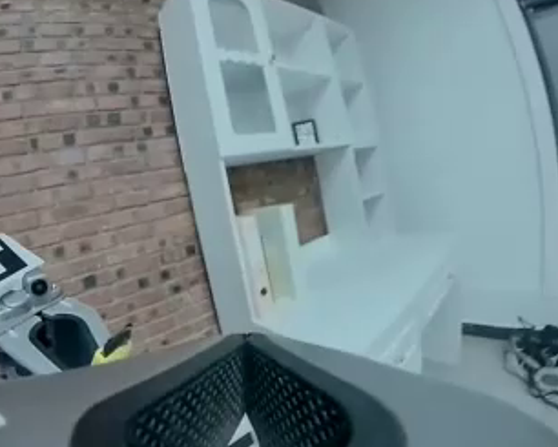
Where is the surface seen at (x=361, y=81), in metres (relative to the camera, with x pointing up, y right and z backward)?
(0.735, 0.446, -1.314)

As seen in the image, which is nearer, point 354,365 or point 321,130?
point 354,365

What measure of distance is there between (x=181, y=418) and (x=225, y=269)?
0.819 meters

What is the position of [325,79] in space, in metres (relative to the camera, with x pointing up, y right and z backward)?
(0.645, 0.219, -1.143)

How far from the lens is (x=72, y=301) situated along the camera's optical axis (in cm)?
24.4

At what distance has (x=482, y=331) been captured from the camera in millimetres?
1448

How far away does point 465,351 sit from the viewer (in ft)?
4.610

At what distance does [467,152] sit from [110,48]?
1.724 m

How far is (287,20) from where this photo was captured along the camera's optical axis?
1.048 metres

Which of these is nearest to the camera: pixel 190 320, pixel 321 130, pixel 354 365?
pixel 354 365

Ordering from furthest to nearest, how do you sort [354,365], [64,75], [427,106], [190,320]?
[427,106] → [190,320] → [64,75] → [354,365]

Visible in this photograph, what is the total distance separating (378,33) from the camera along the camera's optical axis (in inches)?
55.79

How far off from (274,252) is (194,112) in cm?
51.9

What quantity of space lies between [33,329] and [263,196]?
3.551ft

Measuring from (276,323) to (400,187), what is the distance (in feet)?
4.032

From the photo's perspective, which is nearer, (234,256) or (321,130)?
(234,256)

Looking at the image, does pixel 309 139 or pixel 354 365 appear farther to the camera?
pixel 309 139

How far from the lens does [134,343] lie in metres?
0.853

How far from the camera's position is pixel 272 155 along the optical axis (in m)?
1.029

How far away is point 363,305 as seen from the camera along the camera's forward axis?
78.3 cm

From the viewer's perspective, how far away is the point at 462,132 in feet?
4.246

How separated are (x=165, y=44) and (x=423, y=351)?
193.6 centimetres

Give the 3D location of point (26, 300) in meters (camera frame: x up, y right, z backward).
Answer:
(-0.081, -0.246, -0.205)
